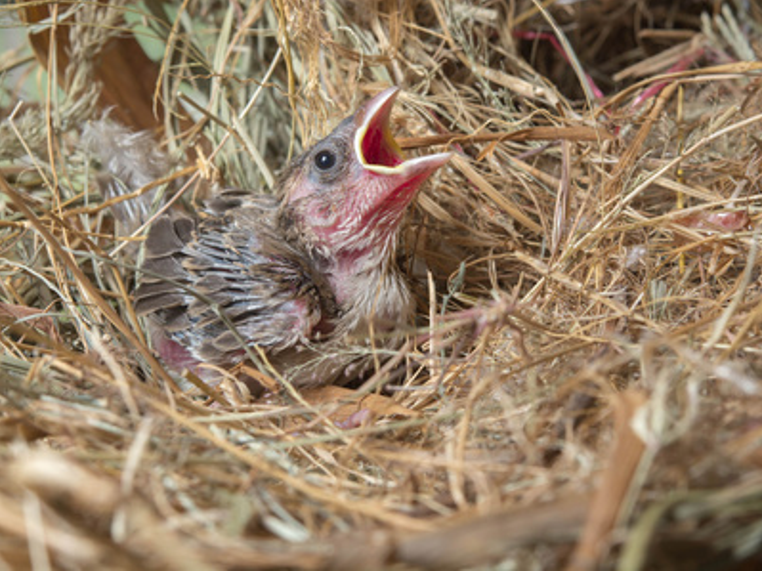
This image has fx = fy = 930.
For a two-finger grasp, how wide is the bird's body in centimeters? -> Around 4.6 cm
